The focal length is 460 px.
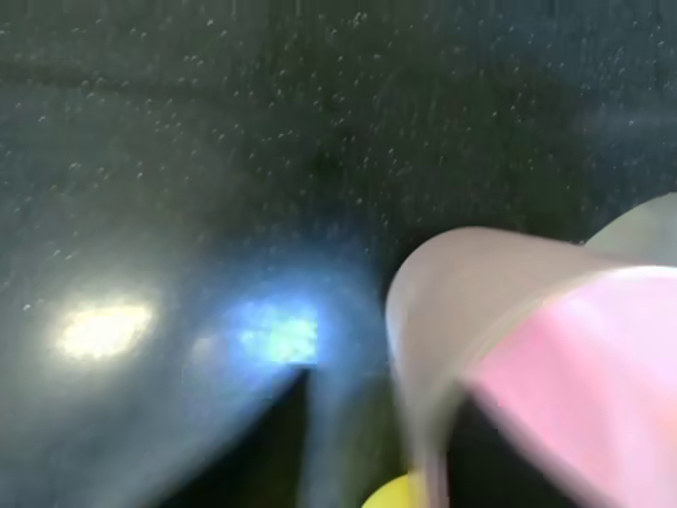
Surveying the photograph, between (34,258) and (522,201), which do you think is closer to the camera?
(34,258)

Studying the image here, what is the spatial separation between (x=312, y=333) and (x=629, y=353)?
0.096 meters

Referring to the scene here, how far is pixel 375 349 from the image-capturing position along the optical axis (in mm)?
163

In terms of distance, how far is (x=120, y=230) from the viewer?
13.7cm

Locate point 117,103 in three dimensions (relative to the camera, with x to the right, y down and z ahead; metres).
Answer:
(-0.061, -0.041, 0.127)

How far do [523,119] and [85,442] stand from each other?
0.182 metres

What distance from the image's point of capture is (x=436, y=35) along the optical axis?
0.138m

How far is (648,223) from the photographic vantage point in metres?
0.170

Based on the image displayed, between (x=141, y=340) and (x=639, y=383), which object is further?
(x=141, y=340)

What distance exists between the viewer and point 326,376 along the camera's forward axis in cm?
16.2

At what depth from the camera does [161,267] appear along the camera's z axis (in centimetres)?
14.3

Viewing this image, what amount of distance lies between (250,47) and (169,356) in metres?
0.099

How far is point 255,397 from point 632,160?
15.9cm

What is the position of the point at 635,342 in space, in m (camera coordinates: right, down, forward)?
(0.082, 0.024, 0.122)

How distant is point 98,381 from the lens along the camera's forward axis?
149 millimetres

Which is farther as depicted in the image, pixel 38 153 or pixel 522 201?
pixel 522 201

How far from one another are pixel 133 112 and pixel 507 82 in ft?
0.374

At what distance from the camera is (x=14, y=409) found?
0.147 m

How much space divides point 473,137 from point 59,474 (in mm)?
179

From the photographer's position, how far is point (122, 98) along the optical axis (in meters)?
0.127

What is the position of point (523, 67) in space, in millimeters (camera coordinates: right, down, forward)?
(60, -60, 145)
